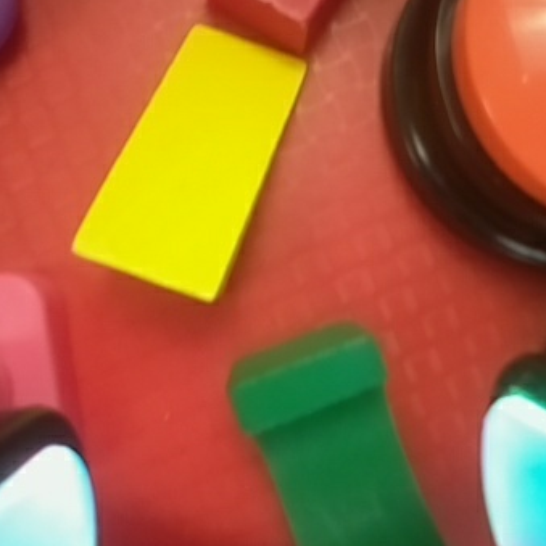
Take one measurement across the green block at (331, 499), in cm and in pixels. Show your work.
Actual size ~ 2.8 cm
Opposite edges: (288, 515), (412, 470)
Size in the image = sqrt((412 - 288)**2 + (515 - 470)**2) = 132 px
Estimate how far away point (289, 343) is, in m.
0.12
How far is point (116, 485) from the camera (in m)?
0.12
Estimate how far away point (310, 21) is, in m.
0.12
